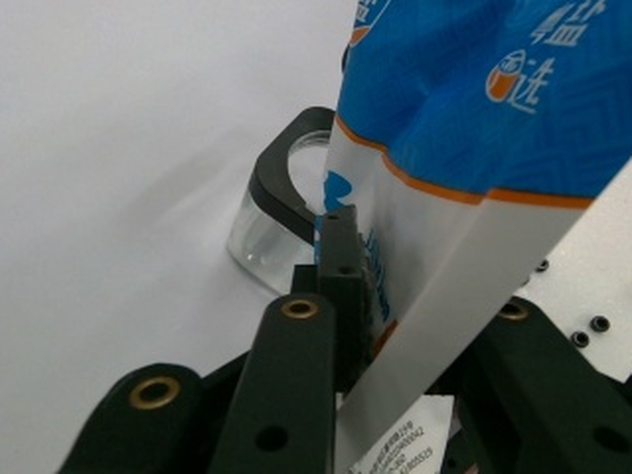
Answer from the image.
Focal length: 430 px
Question: Can you tell how far pixel 85,368 is from the camera? (Unit: centimetres)
Answer: 20.9 centimetres

Question: Please tell me the depth of pixel 309,20 as seen from the camera. (Unit: centimetres)
Answer: 41.0 centimetres

Question: Checking: how far is pixel 236,74 from my camera right now? (Unit: centimetres)
Answer: 34.2 centimetres

Question: Ranking pixel 204,155 and pixel 324,95 by distance from the camera, which comes out farther?
Answer: pixel 324,95

